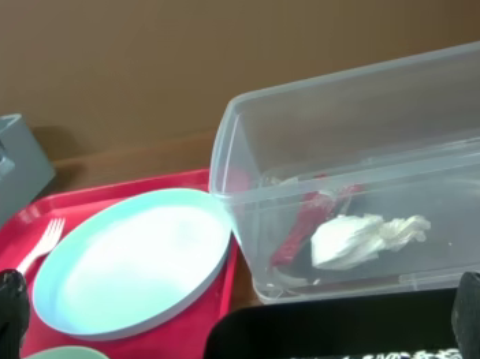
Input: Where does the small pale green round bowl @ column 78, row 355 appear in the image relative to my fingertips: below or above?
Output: below
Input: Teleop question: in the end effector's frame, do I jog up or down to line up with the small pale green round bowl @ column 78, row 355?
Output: down
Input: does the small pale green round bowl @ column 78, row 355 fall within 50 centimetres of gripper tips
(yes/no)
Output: yes
